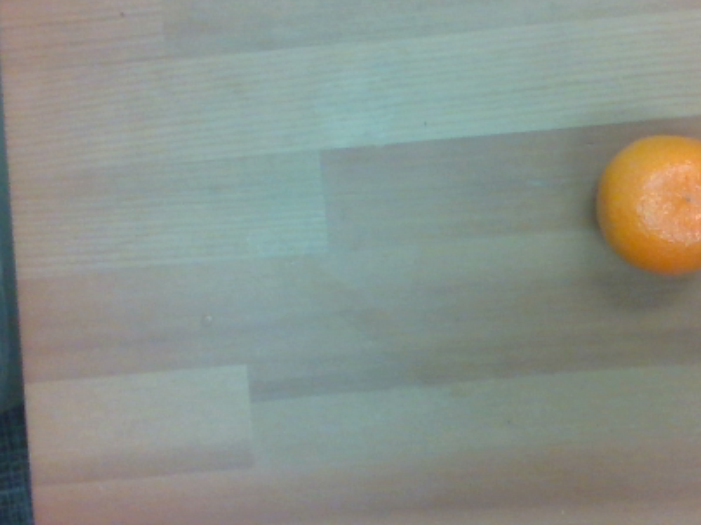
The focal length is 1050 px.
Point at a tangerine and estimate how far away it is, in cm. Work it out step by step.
Position in the image: (667, 206)
Edge pixels: (668, 136), (668, 273)
Size in pixels = 273 − 136 = 137 px
Physical size ≈ 5.0 cm
Distance from the camera = focal length × physical size / size in pixels = 1050 × 5.0 / 137 = 38.3 cm
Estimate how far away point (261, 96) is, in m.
0.419
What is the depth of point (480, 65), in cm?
41.6
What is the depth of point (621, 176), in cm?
38.4
